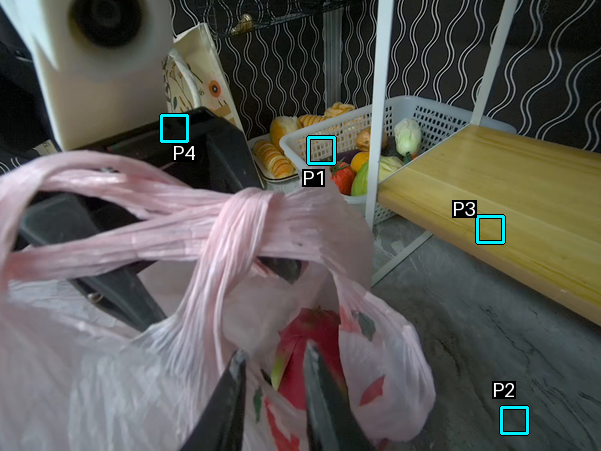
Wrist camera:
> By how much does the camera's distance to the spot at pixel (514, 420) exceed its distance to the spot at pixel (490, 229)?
about 4.6 centimeters
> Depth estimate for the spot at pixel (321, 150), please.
about 58.0 centimeters
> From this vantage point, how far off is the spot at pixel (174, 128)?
about 12.5 centimeters
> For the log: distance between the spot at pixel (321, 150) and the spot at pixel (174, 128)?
about 48.1 centimeters
